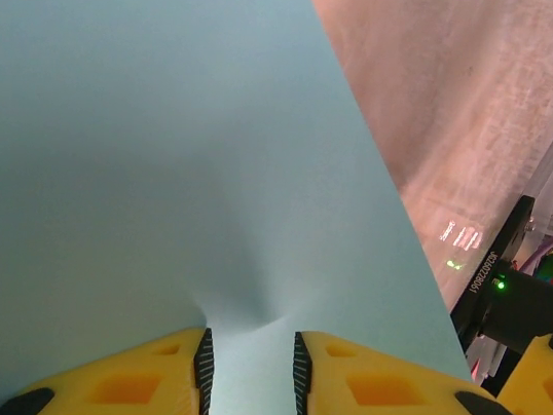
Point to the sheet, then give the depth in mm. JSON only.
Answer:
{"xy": [134, 137], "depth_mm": 61}

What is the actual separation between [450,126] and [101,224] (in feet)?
0.501

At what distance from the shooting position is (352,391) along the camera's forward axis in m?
0.066

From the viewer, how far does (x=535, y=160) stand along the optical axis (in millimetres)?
364

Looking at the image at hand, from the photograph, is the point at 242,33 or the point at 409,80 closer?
the point at 242,33

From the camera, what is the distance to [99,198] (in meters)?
0.060

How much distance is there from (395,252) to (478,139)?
3.64 inches

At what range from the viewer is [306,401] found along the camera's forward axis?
0.087m

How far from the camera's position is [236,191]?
8.3 cm

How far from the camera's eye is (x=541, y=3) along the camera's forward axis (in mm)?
208

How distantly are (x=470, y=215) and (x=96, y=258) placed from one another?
9.48 inches

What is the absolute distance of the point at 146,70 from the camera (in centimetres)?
5.9

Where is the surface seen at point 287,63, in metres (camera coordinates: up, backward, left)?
(0.029, -0.082, -0.002)

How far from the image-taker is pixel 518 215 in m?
0.373

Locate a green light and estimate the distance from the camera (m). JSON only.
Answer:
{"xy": [501, 285], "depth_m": 0.341}

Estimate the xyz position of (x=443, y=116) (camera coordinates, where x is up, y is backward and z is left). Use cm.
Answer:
(3.6, -16.2, -6.5)

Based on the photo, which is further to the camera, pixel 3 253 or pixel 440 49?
pixel 440 49

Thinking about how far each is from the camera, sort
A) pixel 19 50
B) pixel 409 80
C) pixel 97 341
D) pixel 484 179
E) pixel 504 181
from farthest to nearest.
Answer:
pixel 504 181 → pixel 484 179 → pixel 409 80 → pixel 97 341 → pixel 19 50

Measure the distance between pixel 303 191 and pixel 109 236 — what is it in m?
0.051
